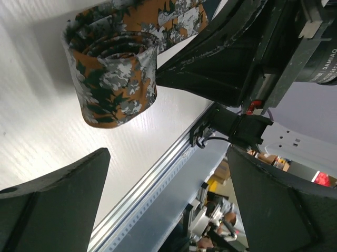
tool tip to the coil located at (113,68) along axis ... 3 centimetres
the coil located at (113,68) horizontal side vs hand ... left
